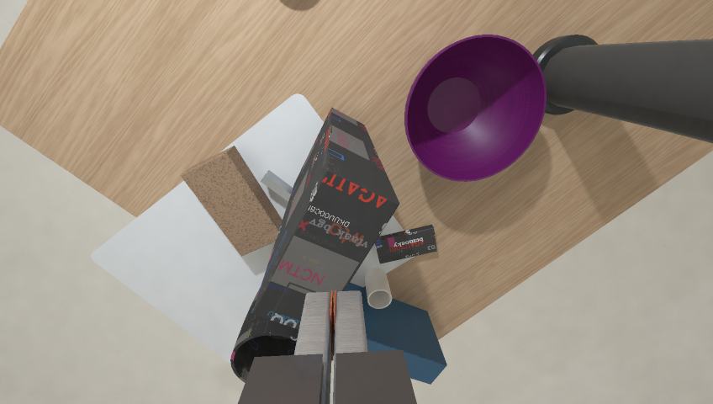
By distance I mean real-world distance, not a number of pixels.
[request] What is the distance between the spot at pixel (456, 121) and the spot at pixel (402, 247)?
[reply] Approx. 194 mm
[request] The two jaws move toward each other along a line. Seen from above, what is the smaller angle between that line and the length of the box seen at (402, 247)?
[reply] Approx. 12 deg
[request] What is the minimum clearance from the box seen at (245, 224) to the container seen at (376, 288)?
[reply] Approx. 147 mm
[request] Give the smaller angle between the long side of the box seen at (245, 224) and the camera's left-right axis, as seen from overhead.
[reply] Approx. 65 deg
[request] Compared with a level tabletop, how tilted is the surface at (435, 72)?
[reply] Approx. 50 deg
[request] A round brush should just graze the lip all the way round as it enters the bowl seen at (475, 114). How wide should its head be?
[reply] Approx. 149 mm
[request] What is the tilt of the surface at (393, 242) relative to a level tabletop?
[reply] Approx. 0 deg
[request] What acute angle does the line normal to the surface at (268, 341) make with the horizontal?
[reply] Approx. 4 deg
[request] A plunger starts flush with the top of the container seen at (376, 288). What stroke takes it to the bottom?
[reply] Approx. 46 mm
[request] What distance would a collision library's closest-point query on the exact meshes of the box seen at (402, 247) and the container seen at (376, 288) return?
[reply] Approx. 15 mm
